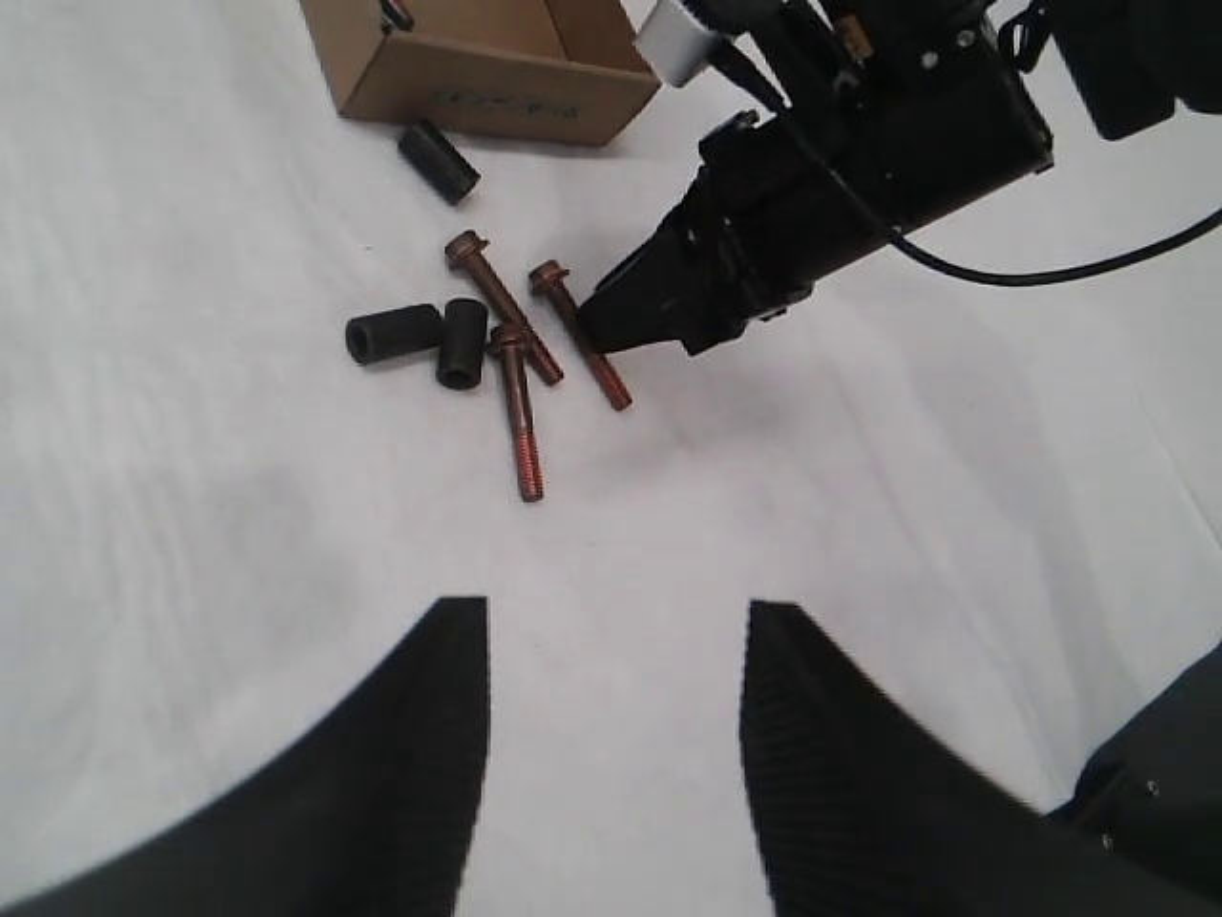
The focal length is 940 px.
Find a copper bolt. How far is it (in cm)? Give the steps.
Position in the image: (464, 253)
Endpoints: (456, 239), (560, 367)
Size in pixels = √((560 − 456)² + (367 − 239)²) = 165 px
True size ≈ 7.0 cm
Distance from the camera = focal length × true size / size in pixels = 940 × 7.0 / 165 = 39.9 cm
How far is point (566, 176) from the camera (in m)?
0.468
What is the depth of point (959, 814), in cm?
7.2
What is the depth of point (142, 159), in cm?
33.7
